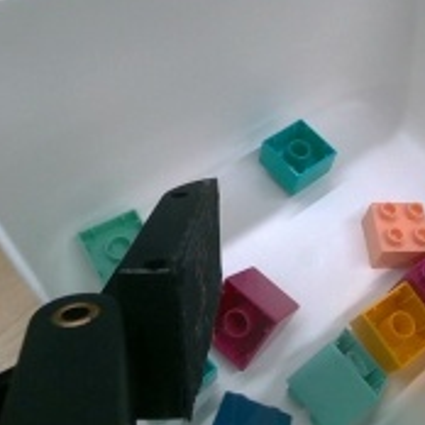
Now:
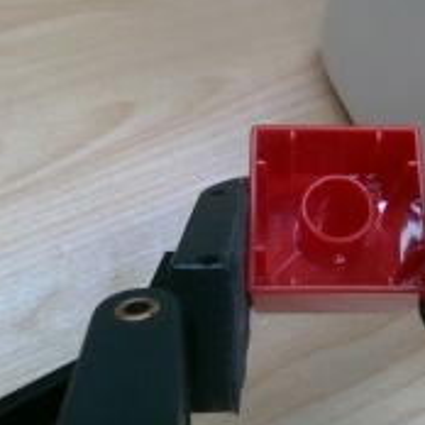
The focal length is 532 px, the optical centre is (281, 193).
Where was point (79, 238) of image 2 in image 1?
out of view
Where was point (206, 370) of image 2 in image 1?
on the gripper
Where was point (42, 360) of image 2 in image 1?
out of view
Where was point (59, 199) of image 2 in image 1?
out of view
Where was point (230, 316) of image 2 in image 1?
on the gripper
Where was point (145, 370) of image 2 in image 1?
on the gripper
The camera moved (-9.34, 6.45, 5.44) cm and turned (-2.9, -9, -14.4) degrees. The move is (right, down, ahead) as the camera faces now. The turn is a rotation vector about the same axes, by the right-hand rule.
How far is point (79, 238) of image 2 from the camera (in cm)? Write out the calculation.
Match in image 1: out of view, so can't triangulate
Estimated depth ~ 17.2 cm
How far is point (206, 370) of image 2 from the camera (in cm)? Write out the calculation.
Match in image 1: it moves with the camera, so can't triangulate
Estimated depth ~ 7.7 cm
